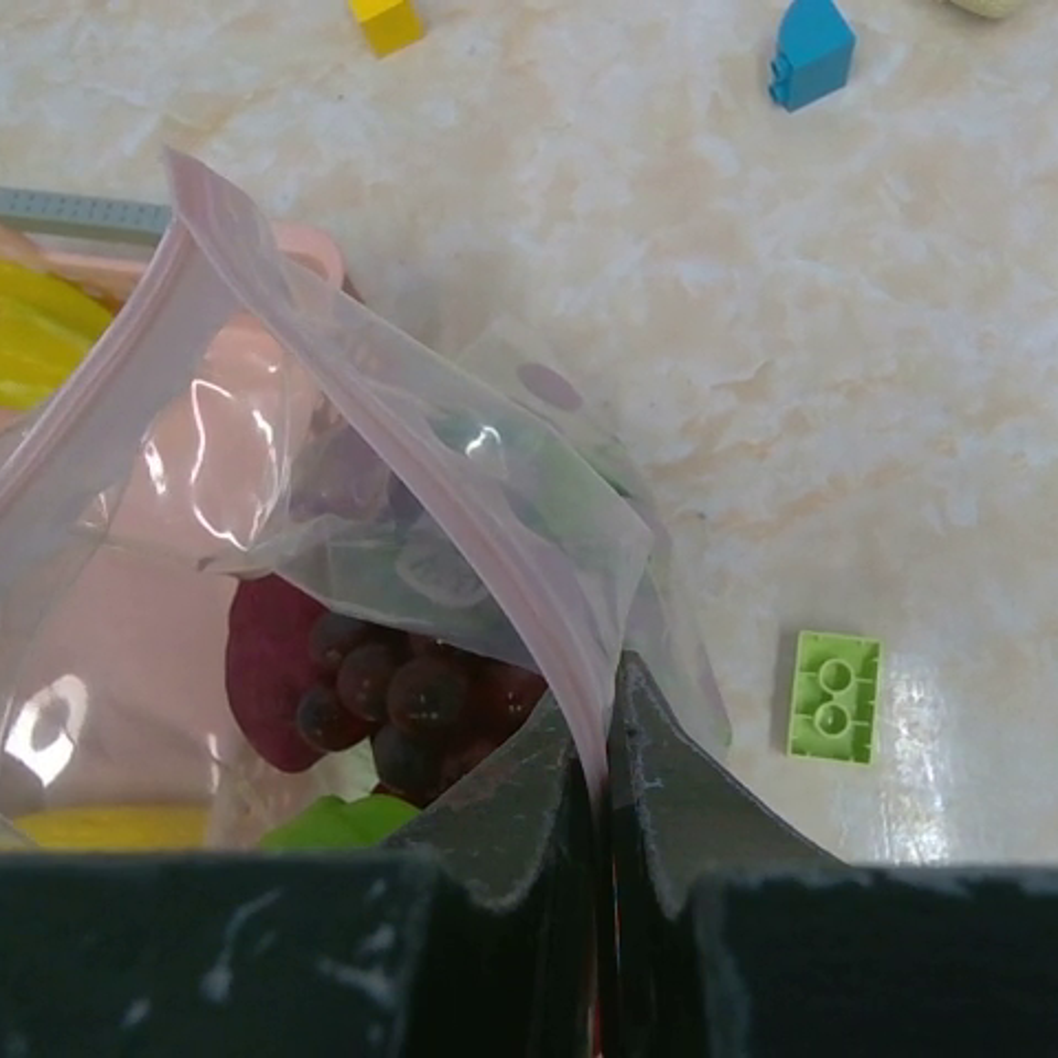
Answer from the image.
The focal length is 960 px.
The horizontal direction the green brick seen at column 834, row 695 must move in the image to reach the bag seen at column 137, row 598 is left.
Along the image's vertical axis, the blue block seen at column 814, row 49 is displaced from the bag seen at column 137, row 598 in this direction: up.
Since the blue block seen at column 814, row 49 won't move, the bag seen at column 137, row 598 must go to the right in the image to meet it.
